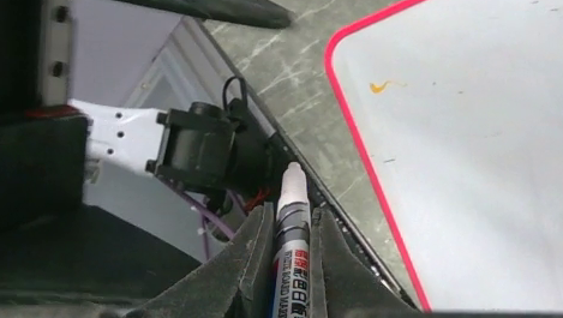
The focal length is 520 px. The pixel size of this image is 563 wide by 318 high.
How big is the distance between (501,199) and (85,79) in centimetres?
63.2

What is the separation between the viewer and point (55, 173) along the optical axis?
0.651ft

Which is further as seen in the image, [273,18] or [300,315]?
[273,18]

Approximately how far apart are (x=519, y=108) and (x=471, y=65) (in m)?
0.041

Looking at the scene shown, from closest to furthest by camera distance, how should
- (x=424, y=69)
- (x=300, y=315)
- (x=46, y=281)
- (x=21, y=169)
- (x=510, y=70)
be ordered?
1. (x=300, y=315)
2. (x=46, y=281)
3. (x=21, y=169)
4. (x=510, y=70)
5. (x=424, y=69)

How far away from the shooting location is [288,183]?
16.8 cm

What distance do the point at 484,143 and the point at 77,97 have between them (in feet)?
2.063

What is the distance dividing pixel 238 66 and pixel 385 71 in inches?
14.28

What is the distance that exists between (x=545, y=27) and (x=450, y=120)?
0.269 feet

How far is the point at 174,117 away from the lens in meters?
0.501

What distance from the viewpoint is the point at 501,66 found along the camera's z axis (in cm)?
31.7

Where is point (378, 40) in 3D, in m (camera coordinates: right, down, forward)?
(0.066, -0.081, 0.350)

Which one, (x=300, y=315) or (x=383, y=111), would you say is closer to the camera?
(x=300, y=315)

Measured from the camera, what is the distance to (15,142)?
0.183 metres

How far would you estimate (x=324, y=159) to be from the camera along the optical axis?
0.567 metres

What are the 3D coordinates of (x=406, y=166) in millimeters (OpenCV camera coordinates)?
(90, 5, 371)

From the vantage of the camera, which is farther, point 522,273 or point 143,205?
point 143,205

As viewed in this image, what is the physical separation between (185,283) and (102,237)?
0.365ft

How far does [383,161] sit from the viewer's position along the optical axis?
0.378 meters

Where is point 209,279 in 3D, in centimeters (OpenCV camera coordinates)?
(-1.3, 2.1, 9.3)

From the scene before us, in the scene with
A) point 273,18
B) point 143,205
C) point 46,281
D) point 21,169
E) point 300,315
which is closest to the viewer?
point 300,315

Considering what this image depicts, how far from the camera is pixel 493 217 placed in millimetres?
352

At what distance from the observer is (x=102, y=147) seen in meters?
0.492
